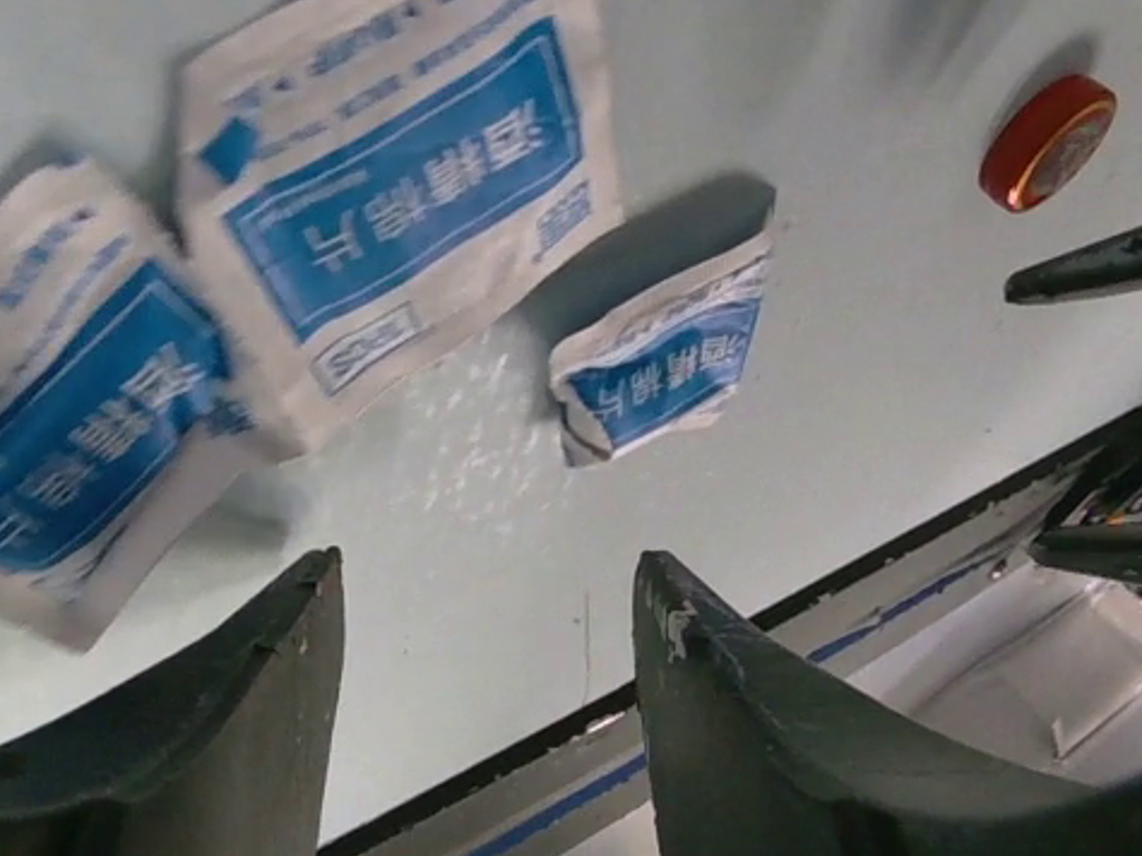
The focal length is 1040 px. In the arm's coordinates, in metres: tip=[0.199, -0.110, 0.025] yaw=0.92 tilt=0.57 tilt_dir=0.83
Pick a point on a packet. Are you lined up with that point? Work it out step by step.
Packet: pixel (46, 421)
Where the gripper would land: (422, 485)
Gap right in the image ≈ -0.042 m
Gap up in the image ≈ 0.051 m
Image right, in the arm's axes = (cos(yaw), sin(yaw)) = (cos(0.92), sin(0.92)) = (0.606, 0.796)
Image up, in the arm's axes = (-sin(yaw), cos(yaw)) = (-0.796, 0.606)
Move = gap right × image right + gap up × image up = -0.042 × (0.606, 0.796) + 0.051 × (-0.796, 0.606) = (-0.066, -0.003) m
New position = tip + move = (0.199, -0.110) + (-0.066, -0.003) = (0.133, -0.113) m
Distance to move = √((-0.066)² + (-0.003)²) = 0.066 m
Lined up (within 0.02 m)? 0.066 ≥ 0.02, so no
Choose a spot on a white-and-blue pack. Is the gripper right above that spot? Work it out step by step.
White-and-blue pack: pixel (395, 114)
Where the gripper would land: (422, 485)
Gap right in the image ≈ 0.000 m
Gap up in the image ≈ 0.069 m
Image right, in the arm's axes = (cos(yaw), sin(yaw)) = (cos(0.92), sin(0.92)) = (0.606, 0.796)
Image up, in the arm's axes = (-sin(yaw), cos(yaw)) = (-0.796, 0.606)
Move = gap right × image right + gap up × image up = 0.000 × (0.606, 0.796) + 0.069 × (-0.796, 0.606) = (-0.055, 0.042) m
New position = tip + move = (0.199, -0.110) + (-0.055, 0.042) = (0.144, -0.068) m
Distance to move = √((-0.055)² + 0.042²) = 0.069 m
Lined up (within 0.02 m)? 0.069 ≥ 0.02, so no
